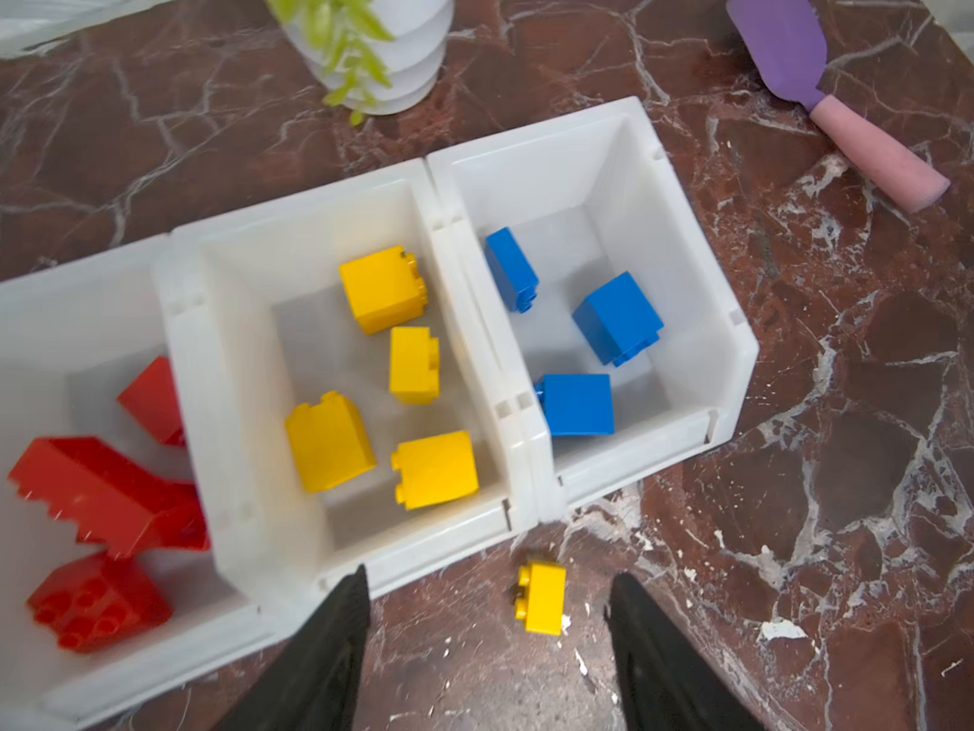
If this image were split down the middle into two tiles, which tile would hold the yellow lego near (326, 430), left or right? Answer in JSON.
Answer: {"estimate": "left"}
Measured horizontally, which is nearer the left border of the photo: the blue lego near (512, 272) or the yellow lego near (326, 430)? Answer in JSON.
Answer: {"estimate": "the yellow lego"}
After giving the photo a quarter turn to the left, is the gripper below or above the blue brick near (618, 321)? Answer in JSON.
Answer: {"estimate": "below"}
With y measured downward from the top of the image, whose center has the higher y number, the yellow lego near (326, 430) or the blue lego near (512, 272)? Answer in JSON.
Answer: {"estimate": "the yellow lego"}
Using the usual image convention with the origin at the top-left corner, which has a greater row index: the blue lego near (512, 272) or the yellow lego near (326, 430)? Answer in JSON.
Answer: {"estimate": "the yellow lego"}
